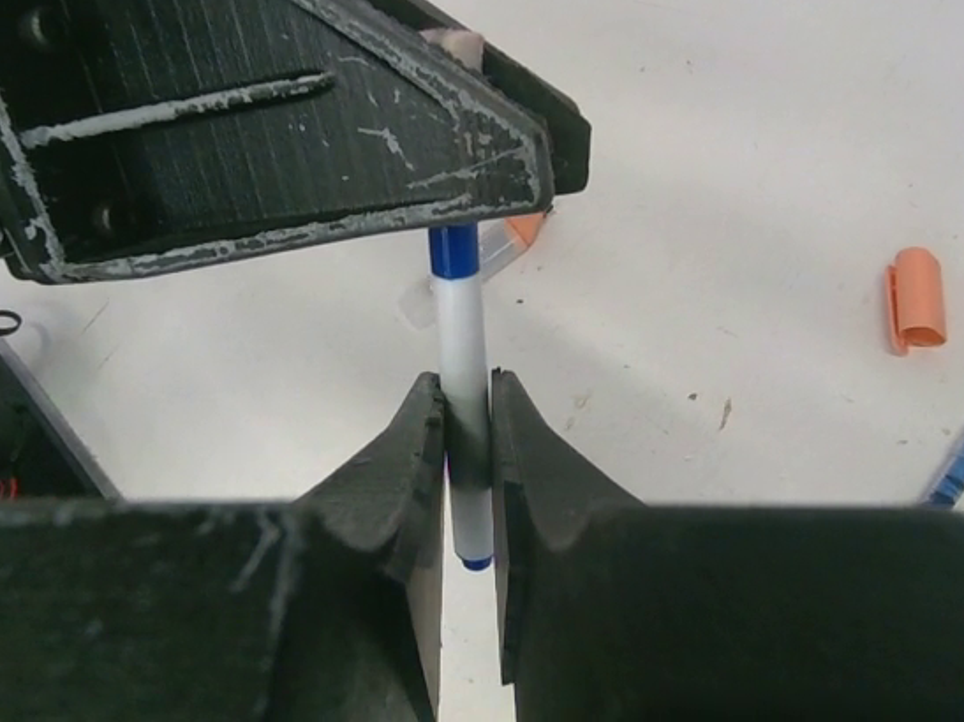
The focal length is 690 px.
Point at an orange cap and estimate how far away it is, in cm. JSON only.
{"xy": [917, 307], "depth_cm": 28.4}
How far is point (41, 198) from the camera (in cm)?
10.4
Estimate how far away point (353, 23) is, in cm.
9.5
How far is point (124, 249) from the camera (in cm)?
11.4
